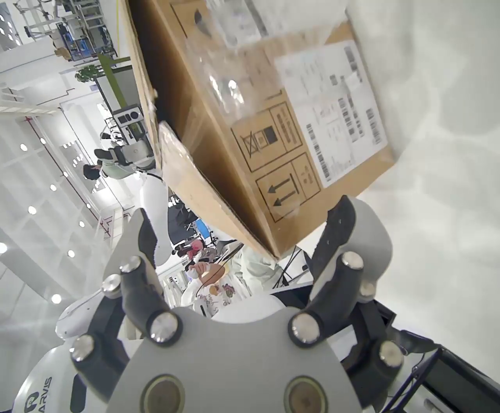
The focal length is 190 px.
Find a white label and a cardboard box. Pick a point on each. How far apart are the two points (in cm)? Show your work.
White label: pixel (339, 119), depth ~ 14.7 cm
Cardboard box: pixel (254, 176), depth ~ 12.2 cm
Difference across the image ~ 8.6 cm
Depth difference = 14.7 - 12.2 = 2.5 cm
Total distance = sqrt(difference across the image**2 + depth difference**2) = sqrt(8.6**2 + 2.5**2) = 9.0 cm
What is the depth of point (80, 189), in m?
5.638
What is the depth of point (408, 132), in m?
0.158
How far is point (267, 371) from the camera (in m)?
0.048
